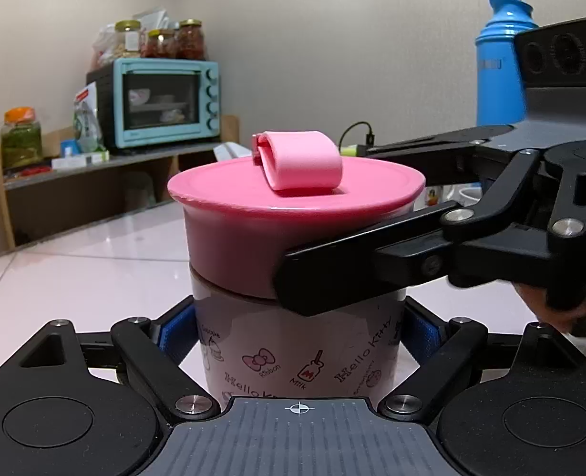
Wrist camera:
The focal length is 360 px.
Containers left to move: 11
Operator: From the camera's point of view, is pixel (380, 123) or the spot at (297, 348) farther away?
Robot: pixel (380, 123)
Operator: Please report the distance between the lens and pixel (13, 46). Answer in cm. Just the number.
Robot: 77.5
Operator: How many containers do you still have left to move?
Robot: I still have 11 containers left to move.
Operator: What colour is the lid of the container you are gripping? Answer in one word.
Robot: Pink
Operator: How much farther from the viewer is pixel (22, 333) than pixel (433, 251)? Answer in cm. Just the number.
Robot: 13.7
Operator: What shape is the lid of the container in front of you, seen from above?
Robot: The lid is round.
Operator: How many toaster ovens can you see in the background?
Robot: Just one
Operator: Tell me the distance from the viewpoint to pixel (244, 39). Answer in cm. Just the number.
Robot: 114.5
